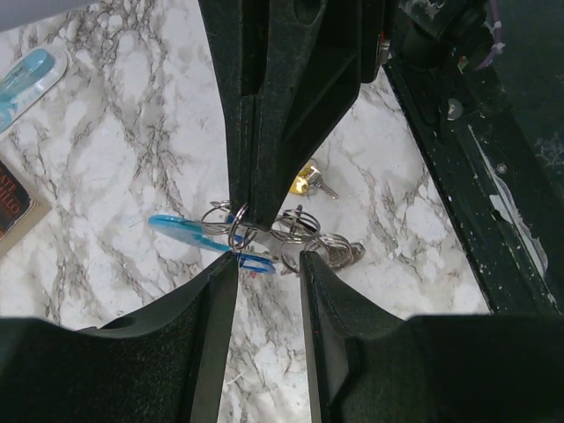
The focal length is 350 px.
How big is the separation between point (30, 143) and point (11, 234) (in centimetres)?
13.3

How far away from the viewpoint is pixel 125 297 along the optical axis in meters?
0.419

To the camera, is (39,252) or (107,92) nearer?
(39,252)

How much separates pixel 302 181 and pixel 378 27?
1.007ft

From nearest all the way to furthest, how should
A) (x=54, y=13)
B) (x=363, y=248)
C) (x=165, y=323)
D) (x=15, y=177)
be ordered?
(x=165, y=323)
(x=363, y=248)
(x=15, y=177)
(x=54, y=13)

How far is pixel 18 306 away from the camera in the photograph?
1.393 feet

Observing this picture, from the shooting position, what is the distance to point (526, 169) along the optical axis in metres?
0.423

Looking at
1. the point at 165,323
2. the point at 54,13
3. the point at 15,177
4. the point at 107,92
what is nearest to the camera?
the point at 165,323

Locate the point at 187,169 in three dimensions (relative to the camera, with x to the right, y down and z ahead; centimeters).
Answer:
(-12.8, -6.1, 45.1)

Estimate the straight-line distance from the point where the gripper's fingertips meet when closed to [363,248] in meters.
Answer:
0.284

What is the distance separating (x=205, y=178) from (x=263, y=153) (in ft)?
1.111

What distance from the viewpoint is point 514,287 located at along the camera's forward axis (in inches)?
15.62

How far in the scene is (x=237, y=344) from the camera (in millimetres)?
400

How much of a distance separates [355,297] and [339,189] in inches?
13.75

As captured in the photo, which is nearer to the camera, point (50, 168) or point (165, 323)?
point (165, 323)

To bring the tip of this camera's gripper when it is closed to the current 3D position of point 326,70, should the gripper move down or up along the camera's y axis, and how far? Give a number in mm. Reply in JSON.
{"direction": "up", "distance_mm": 75}

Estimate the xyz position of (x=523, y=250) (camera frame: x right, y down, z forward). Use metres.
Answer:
(0.282, 0.041, 0.405)

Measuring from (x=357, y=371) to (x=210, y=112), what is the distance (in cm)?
46.0

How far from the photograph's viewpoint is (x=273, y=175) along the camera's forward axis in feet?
0.413

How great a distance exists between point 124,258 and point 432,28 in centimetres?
43.8

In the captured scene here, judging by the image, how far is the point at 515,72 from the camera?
45.2cm

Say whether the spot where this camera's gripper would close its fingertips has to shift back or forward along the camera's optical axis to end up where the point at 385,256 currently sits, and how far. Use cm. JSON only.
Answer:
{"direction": "forward", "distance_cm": 26.3}

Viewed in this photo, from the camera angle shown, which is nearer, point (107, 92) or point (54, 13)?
point (107, 92)

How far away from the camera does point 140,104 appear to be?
476 mm

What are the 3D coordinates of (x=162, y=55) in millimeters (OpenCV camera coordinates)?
(-176, -230, 491)

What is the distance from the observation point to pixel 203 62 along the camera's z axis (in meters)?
0.484

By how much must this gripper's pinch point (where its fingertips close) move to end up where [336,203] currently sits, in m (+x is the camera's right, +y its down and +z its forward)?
(0.070, -0.035, 0.281)
